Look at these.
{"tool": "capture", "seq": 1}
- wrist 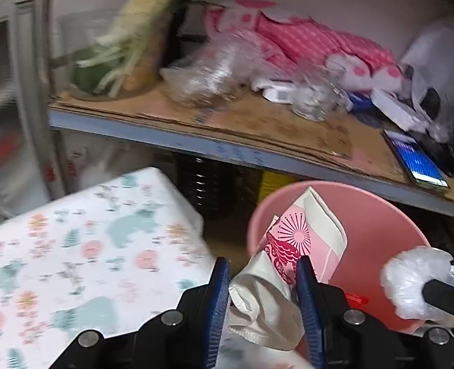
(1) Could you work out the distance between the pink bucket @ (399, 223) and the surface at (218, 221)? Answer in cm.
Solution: 55.5
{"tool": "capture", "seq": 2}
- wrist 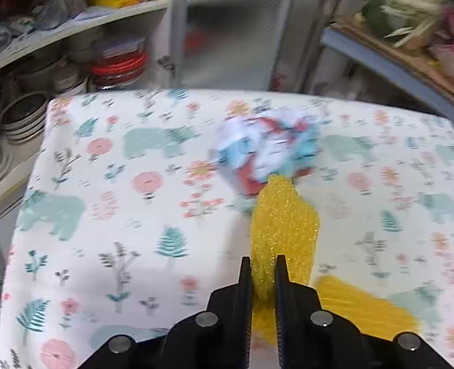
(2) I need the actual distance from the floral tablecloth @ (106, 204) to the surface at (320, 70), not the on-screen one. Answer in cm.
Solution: 55.3
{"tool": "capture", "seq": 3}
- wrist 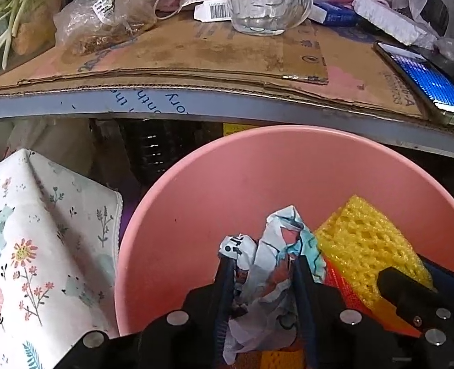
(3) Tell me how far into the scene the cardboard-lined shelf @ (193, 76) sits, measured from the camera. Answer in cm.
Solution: 22.0
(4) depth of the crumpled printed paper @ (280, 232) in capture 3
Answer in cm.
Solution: 13.3
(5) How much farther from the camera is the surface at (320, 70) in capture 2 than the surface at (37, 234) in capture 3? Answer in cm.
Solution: 41.9
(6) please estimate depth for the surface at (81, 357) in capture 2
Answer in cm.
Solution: 12.2
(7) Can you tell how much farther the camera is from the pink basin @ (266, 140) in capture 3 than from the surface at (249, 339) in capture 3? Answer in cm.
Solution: 9.3
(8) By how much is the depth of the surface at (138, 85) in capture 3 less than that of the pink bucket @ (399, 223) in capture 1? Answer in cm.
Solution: 8.5
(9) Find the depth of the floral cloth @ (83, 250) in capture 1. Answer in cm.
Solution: 25.5
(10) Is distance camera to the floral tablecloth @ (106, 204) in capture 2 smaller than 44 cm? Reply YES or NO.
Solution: YES.
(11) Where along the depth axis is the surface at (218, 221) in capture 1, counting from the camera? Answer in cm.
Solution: 80.9
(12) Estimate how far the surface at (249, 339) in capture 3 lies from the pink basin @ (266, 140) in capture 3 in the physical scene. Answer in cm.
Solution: 13.8
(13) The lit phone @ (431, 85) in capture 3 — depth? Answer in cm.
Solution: 20.1
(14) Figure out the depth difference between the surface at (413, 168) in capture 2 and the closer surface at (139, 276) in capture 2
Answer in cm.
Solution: 9.8
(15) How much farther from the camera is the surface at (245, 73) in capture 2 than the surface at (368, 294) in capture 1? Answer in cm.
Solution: 35.2
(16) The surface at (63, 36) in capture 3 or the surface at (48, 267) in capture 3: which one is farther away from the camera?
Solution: surface at (63, 36) in capture 3
